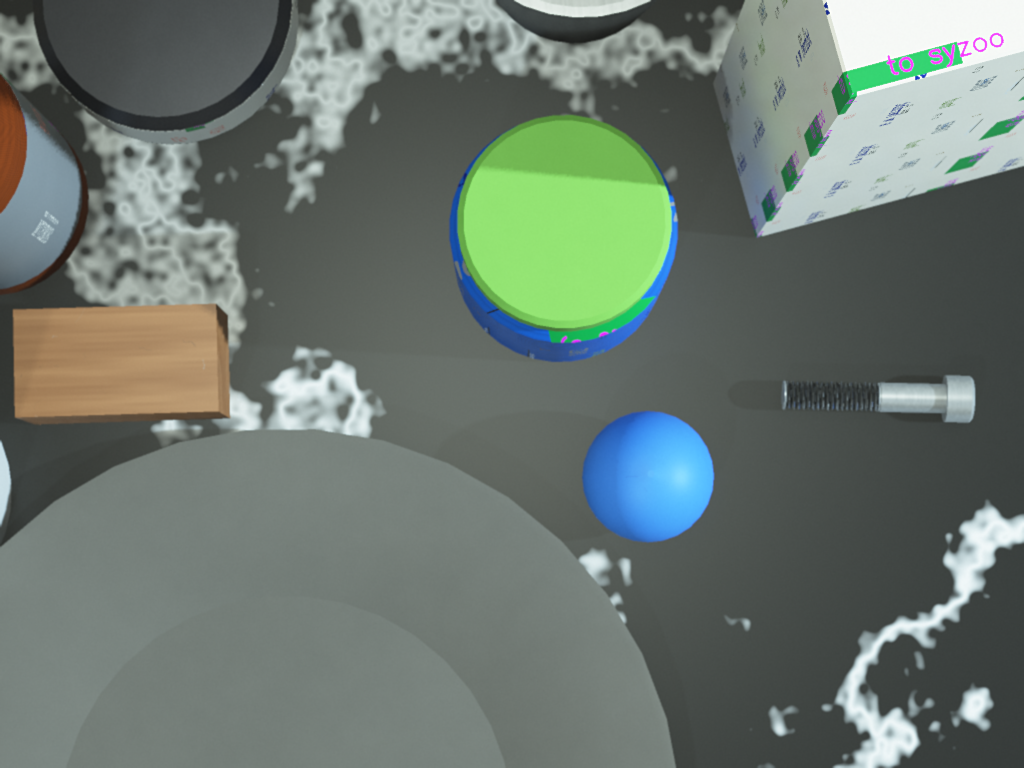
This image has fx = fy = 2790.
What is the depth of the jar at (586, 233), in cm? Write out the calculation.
Physical size ≈ 7.1 cm
Opposite edges: (453, 258), (676, 217)
Apparent size = sqrt((676 - 453)^2 + (258 - 217)^2) = 227 px
Depth = focal length * physical size / apparent size = 2790 * 7.1 / 227 = 87.3 cm
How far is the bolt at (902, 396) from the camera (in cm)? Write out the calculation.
Physical size ≈ 6.3 cm
Opposite edges: (782, 391), (974, 399)
Apparent size = sqrt((974 - 782)^2 + (399 - 391)^2) = 192 px
Depth = focal length * physical size / apparent size = 2790 * 6.3 / 192 = 91.5 cm
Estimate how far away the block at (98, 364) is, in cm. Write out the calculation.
Physical size ≈ 6.9 cm
Opposite edges: (14, 367), (228, 360)
Apparent size = sqrt((228 - 14)^2 + (367 - 360)^2) = 214 px
Depth = focal length * physical size / apparent size = 2790 * 6.9 / 214 = 90.0 cm
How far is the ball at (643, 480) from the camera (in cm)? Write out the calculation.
Physical size ≈ 4.2 cm
Opposite edges: (602, 522), (693, 431)
Apparent size = sqrt((693 - 602)^2 + (522 - 431)^2) = 129 px
Depth = focal length * physical size / apparent size = 2790 * 4.2 / 129 = 90.8 cm
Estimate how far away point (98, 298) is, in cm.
93.6
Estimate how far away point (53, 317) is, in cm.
89.8
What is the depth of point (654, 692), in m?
0.909
